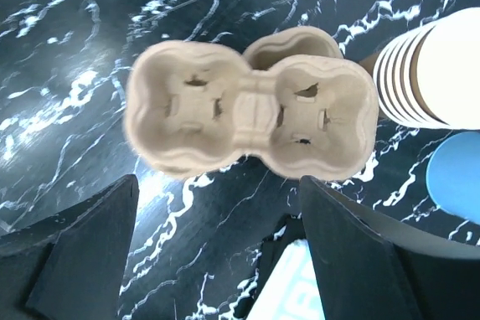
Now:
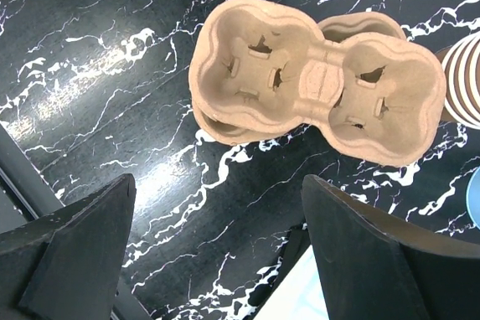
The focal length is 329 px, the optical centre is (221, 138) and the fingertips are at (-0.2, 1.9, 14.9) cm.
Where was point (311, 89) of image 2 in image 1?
[246, 121]
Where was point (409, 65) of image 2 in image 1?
[340, 79]
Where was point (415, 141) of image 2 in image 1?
[356, 152]
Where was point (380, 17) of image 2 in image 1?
[310, 30]
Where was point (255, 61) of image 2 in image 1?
[193, 95]
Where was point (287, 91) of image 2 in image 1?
[227, 123]
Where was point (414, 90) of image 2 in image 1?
[350, 101]
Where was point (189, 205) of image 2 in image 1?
[161, 235]
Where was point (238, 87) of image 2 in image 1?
[181, 123]
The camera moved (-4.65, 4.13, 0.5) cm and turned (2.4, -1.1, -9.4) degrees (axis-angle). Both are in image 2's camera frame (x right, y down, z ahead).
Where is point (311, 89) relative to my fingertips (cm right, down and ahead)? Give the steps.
Same point in image 1: (246, 121)
Lens distortion: small
Without the rotation = (246, 121) rotated by (-2.4, 1.1, 9.4) degrees = (254, 140)
Shift in x = 254 - 311 = -57 px
Pixels from centre = 254 - 221 = 33 px
Depth = (focal length * move right - pixels from centre * move ahead) / shift = (329 * (-4.65) - 33 * 0.5) / (-57) = (-1529.85 - 16.5) / (-57) = -1546.35 / (-57) = 27.1 cm
Right of the camera = (x - centre x) * depth / focal length = (311 - 221) * 27.1 / 329 = 7.4 cm
Down from the camera = (y - centre y) * depth / focal length = (89 - 138) * 27.1 / 329 = -4.0 cm
Offset = (right, down, depth) - fingertips = (7.4, -4.0, 27.1) - (-0.2, 1.9, 14.9) = (7.6, -5.9, 12.2) cm
Between the fingers? no
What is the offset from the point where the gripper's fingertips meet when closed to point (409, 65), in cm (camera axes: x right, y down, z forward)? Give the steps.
Same point in image 1: (340, 79)
Lens distortion: small
Without the rotation = (340, 79) rotated by (-2.4, 1.1, 9.4) degrees = (353, 113)
Shift in x = 353 - 409 = -56 px
Pixels from centre = 353 - 221 = 132 px
Depth = (focal length * move right - pixels from centre * move ahead) / shift = (329 * (-4.65) - 132 * 0.5) / (-56) = (-1529.85 - 66) / (-56) = -1595.85 / (-56) = 28.5 cm
Right of the camera ~ 16.4 cm
Down from the camera ~ -6.4 cm
Offset = (right, down, depth) - fingertips = (16.4, -6.4, 28.5) - (-0.2, 1.9, 14.9) = (16.6, -8.3, 13.6) cm
Between the fingers? no
